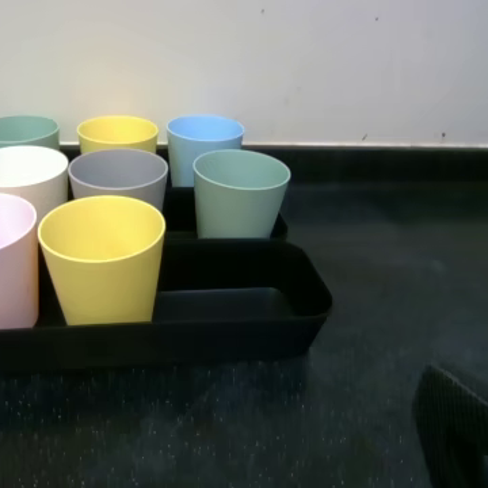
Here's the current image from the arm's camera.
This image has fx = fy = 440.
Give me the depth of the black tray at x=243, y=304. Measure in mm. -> Approximately 334 mm.
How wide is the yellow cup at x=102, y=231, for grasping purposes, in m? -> Approximately 0.063 m.
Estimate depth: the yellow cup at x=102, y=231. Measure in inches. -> Approximately 11.6 in.
